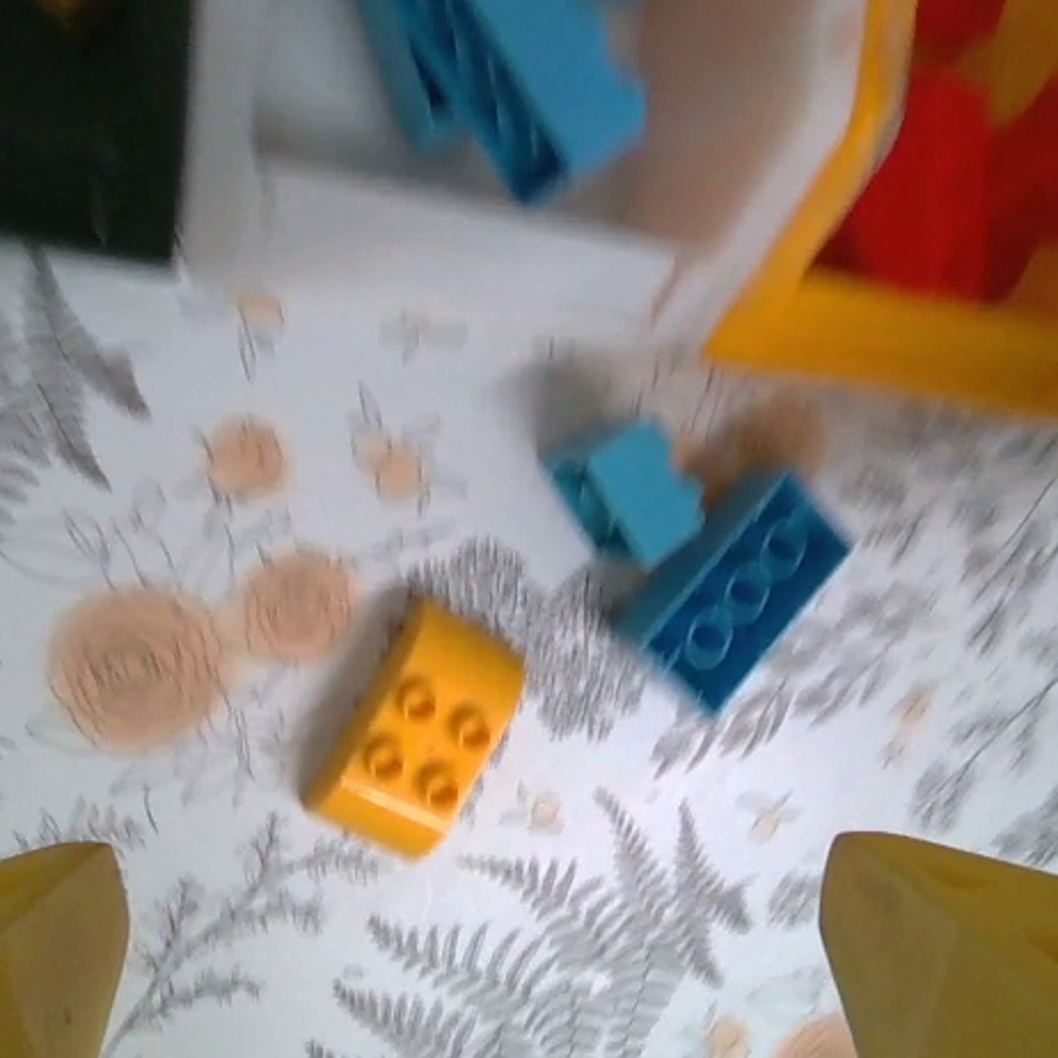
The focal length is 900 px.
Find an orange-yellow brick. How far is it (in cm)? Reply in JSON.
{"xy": [415, 724], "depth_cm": 21.7}
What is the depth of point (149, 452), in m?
0.215
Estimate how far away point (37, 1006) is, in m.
0.077
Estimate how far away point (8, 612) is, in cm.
20.9
